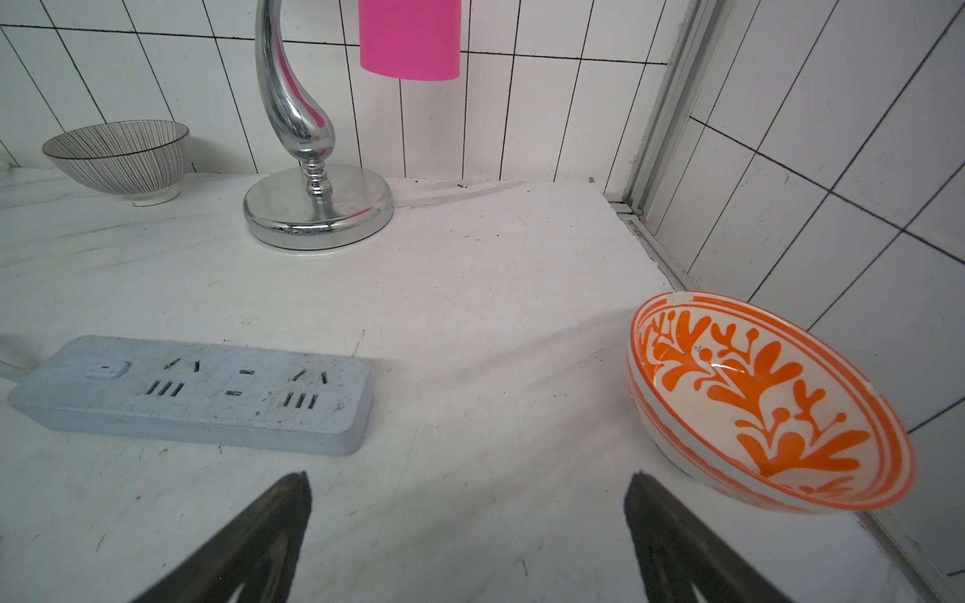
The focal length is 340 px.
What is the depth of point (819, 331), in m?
0.259
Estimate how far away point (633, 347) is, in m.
0.171
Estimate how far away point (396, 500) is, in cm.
17.1
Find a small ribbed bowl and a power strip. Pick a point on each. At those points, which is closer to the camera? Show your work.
Small ribbed bowl: at (122, 158), depth ≈ 31.3 cm
Power strip: at (135, 388), depth ≈ 18.1 cm
Compare the depths: 18.1 < 31.3
Closer to the camera: power strip
